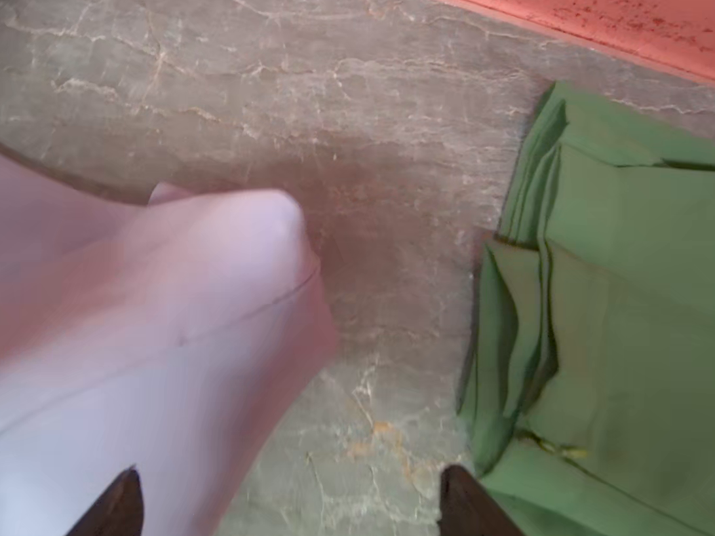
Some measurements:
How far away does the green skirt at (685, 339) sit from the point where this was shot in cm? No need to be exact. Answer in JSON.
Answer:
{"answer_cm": 27}
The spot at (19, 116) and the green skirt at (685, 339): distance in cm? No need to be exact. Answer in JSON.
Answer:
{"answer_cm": 41}
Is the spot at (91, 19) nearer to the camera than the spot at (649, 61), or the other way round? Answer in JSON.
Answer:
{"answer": "spot at (91, 19)"}
